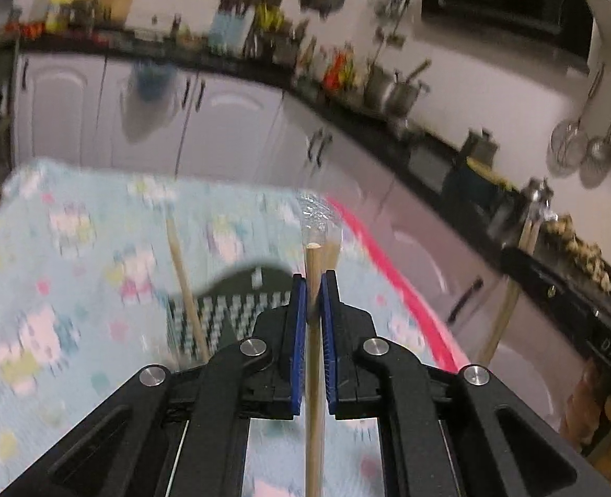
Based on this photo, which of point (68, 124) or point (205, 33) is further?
point (205, 33)

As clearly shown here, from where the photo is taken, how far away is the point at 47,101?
91.2 centimetres

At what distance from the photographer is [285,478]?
280 mm

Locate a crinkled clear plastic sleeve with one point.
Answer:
[321, 216]

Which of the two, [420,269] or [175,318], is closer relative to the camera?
[175,318]

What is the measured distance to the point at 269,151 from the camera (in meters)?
1.489

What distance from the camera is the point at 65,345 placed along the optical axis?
0.290m

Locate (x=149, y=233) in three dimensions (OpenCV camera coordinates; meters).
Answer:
(-0.264, -0.020, 0.500)

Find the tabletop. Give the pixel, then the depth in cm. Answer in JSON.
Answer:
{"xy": [73, 243], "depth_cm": 41.0}

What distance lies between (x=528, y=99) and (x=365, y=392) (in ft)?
4.309

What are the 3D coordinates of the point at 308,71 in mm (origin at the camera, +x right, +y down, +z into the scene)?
(17, -1043, 1712)

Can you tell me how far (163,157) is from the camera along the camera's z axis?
1.341 metres

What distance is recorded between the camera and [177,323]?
304 mm

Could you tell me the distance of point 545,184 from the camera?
0.722m

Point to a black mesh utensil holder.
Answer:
(225, 311)

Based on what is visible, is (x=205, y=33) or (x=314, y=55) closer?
(x=205, y=33)

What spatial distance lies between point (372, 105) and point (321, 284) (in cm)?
125.0

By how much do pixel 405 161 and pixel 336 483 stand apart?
0.755 meters

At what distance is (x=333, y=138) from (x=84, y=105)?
104.4 centimetres

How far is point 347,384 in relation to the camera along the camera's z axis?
73 mm
